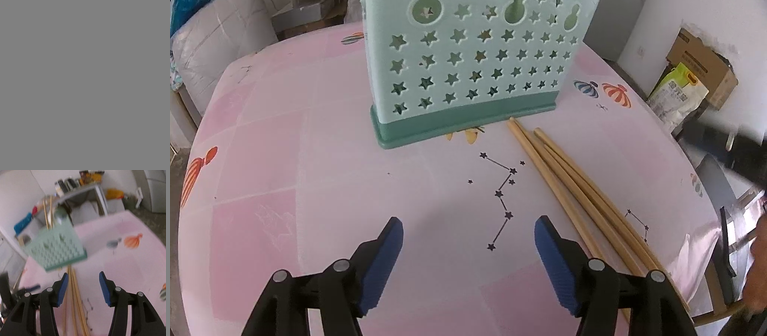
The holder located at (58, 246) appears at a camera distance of twenty-three centimetres.
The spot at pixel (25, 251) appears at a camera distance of twenty-two centimetres.
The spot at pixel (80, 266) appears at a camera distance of twenty-six centimetres.
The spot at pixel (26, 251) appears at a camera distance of twenty-two centimetres.
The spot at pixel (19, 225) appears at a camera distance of eighty centimetres.
